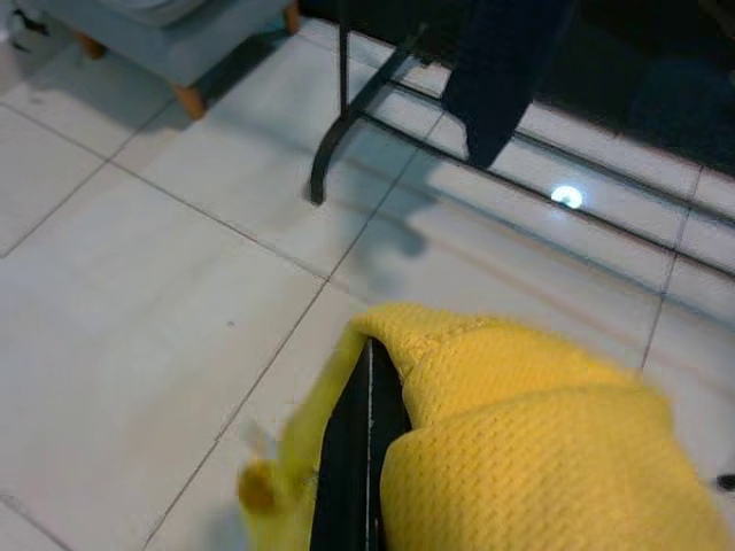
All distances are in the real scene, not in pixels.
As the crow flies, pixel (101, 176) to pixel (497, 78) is 77 cm.
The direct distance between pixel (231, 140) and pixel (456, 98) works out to 55 cm.
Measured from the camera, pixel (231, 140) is 96 cm away.
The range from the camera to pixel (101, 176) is 90 cm.
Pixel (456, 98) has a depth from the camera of 59 cm.
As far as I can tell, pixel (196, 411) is 71 cm from the camera.
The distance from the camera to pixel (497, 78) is 54 cm.
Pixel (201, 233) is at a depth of 85 cm.
